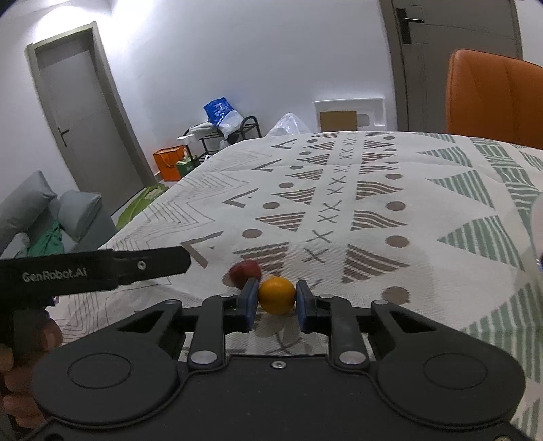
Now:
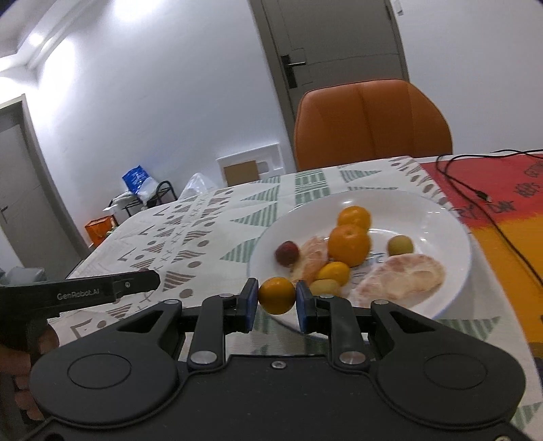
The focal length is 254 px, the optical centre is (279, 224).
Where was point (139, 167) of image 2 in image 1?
[223, 98]
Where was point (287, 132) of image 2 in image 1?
[395, 88]
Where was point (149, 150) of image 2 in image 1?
[237, 82]
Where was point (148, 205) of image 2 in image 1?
[228, 140]
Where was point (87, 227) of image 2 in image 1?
[155, 155]
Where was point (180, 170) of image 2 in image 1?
[269, 108]
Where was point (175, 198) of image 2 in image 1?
[260, 137]
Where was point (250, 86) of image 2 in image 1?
[360, 32]
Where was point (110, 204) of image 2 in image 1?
[186, 133]
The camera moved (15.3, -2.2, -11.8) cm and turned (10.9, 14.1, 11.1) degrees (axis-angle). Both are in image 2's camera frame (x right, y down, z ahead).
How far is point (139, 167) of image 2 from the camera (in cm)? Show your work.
Match in image 1: (223, 98)
Lens distortion: too large to triangulate
Estimated depth ≈ 179.7 cm
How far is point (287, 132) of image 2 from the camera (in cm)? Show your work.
Match in image 1: (395, 88)
Lens distortion: too large to triangulate
Estimated depth ≈ 159.0 cm
